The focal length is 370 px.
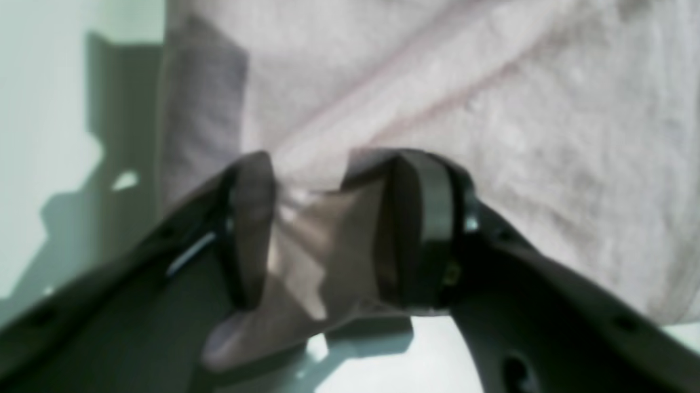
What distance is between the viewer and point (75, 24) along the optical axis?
107 millimetres

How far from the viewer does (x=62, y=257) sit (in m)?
0.111

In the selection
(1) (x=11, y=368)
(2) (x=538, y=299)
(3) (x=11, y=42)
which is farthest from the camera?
(3) (x=11, y=42)

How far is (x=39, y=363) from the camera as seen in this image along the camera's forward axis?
4.6 cm

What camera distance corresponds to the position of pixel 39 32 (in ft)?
0.345

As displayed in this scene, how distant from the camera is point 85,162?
109 millimetres

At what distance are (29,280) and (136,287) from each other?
0.253ft

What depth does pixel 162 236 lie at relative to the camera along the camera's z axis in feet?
0.253

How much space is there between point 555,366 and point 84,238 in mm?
127

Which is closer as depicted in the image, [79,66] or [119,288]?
[119,288]

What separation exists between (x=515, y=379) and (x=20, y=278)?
13.8cm

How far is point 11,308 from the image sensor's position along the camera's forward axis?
109mm

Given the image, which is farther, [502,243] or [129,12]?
[129,12]

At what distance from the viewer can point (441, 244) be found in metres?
0.084

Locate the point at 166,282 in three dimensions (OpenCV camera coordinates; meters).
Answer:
(-0.035, 0.016, 0.068)

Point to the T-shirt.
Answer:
(479, 95)

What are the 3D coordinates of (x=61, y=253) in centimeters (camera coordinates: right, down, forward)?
(-8.9, 1.7, 11.0)

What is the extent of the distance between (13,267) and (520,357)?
140mm
